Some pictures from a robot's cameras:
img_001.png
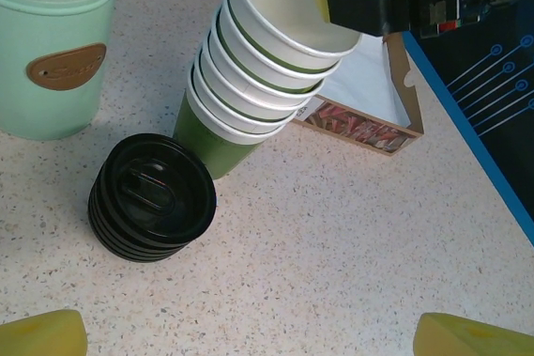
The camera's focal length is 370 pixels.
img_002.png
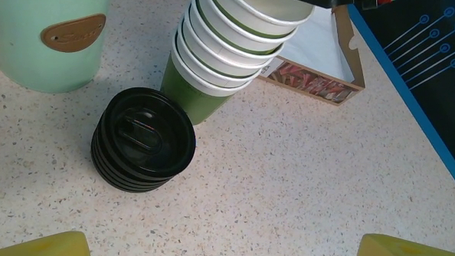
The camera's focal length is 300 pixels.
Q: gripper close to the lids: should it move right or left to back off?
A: Right.
